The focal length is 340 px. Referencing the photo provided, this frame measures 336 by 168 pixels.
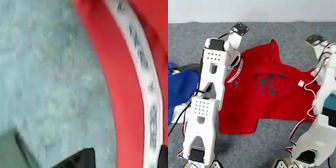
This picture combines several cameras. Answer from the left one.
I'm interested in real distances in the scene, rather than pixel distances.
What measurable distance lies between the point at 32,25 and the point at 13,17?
1.1 centimetres

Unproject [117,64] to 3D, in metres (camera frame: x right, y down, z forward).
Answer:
(0.017, -0.010, 0.169)

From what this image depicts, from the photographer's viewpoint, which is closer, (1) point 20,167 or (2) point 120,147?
(2) point 120,147

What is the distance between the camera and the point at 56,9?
0.188m

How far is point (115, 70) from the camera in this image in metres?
0.169

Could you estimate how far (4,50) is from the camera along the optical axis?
19.6 centimetres

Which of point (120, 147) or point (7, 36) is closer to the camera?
point (120, 147)

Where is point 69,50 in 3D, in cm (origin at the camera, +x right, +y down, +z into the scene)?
(-0.8, -1.8, 18.9)

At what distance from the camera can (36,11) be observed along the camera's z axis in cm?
19.0

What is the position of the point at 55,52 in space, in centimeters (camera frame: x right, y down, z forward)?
(-1.6, -1.7, 19.0)

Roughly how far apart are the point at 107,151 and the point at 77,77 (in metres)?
0.045

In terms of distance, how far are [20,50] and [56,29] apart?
0.024m

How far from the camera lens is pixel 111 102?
187 mm

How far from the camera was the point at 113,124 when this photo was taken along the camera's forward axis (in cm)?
18.8

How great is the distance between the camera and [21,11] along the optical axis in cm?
19.2

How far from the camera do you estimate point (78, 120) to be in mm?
191

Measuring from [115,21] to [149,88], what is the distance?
37 mm

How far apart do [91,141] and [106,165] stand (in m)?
0.016

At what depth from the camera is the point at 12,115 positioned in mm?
198
